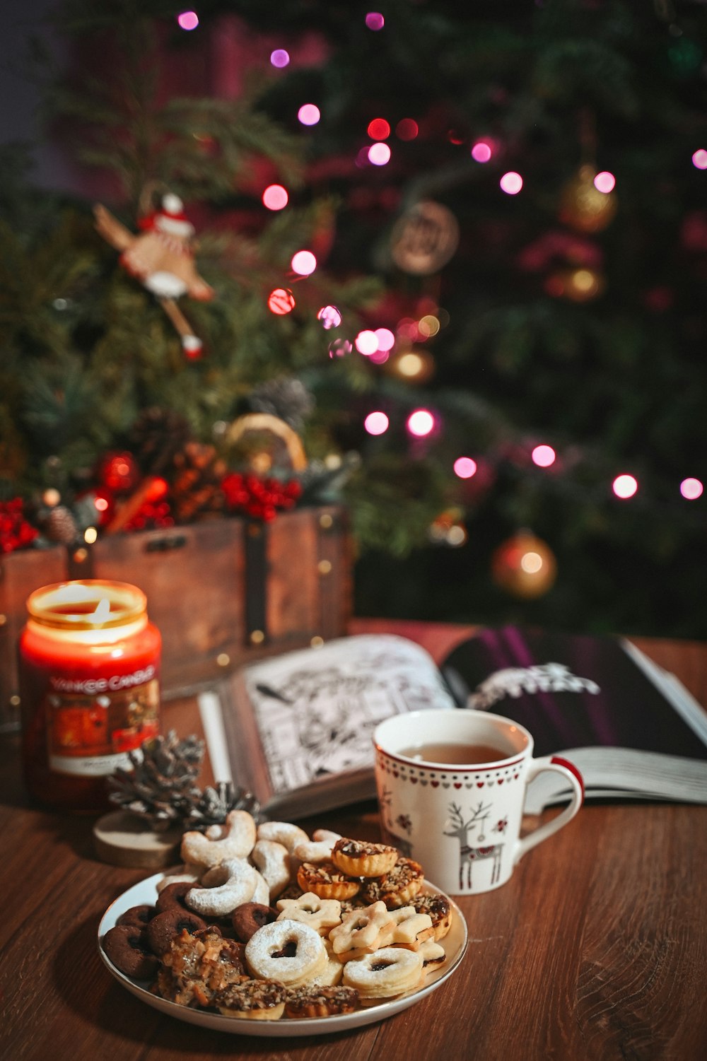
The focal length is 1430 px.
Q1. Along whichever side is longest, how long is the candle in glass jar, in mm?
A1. 160 millimeters.

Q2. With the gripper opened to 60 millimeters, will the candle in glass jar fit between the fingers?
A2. No.

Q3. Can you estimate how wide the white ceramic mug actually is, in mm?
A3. 125 millimeters.

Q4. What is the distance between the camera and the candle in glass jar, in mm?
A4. 986 millimeters.

